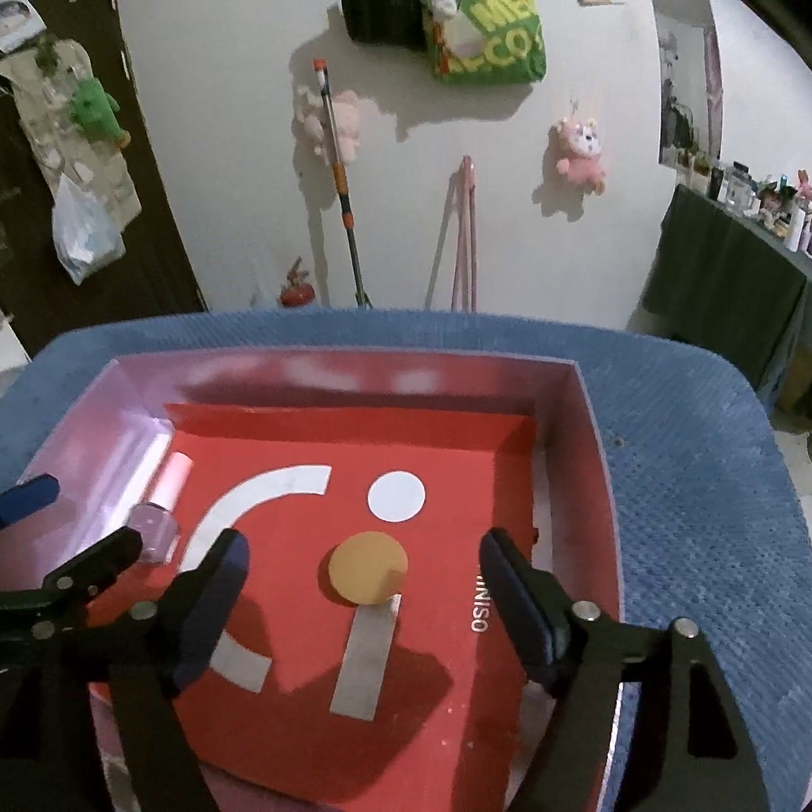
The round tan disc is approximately 39 mm in width.
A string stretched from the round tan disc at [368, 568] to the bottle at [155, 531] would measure 131 mm.
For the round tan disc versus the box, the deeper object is the round tan disc.
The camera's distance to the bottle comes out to 203 mm.
